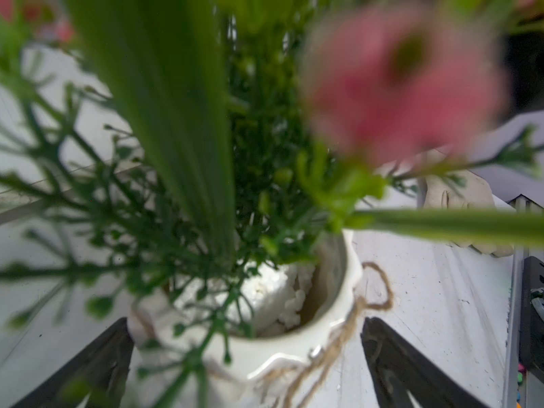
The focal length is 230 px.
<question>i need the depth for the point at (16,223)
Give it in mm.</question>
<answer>Looking through the camera, the point at (16,223) is about 184 mm away.</answer>
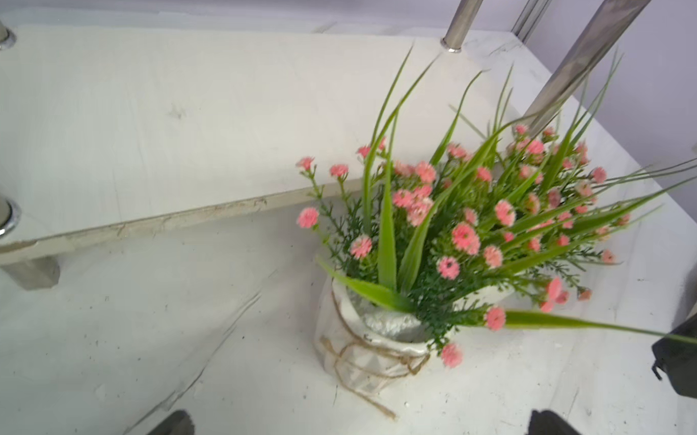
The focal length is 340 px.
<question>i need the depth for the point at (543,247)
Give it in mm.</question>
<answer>Looking through the camera, the point at (543,247) is about 183 mm away.</answer>
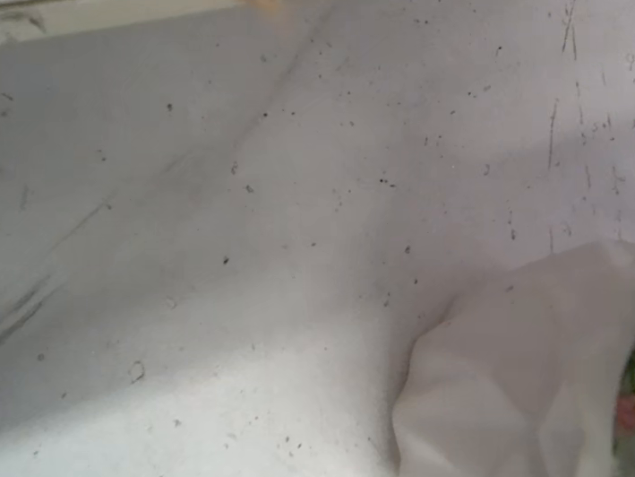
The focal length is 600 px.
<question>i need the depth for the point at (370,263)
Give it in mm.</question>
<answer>Looking through the camera, the point at (370,263) is about 174 mm away.</answer>
